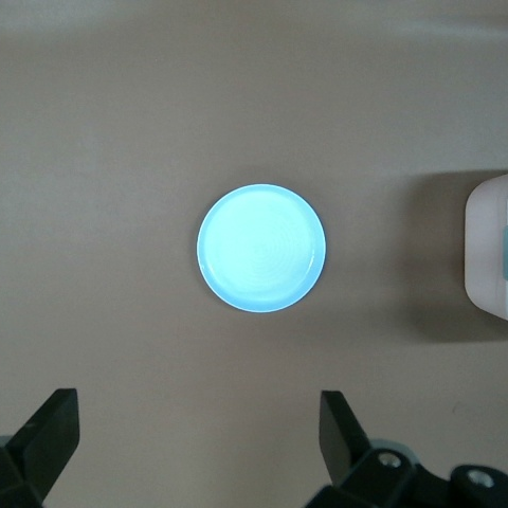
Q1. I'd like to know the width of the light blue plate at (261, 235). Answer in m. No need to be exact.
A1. 0.19 metres.

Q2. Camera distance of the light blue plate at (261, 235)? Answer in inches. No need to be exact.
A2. 24 inches.

